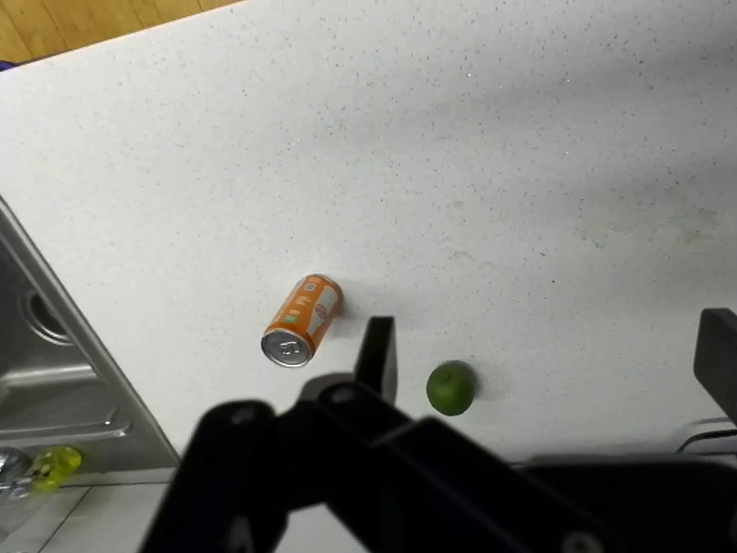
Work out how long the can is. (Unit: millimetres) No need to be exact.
113 mm
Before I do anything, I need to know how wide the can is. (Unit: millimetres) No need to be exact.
54 mm
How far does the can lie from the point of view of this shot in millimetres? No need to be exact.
595 mm
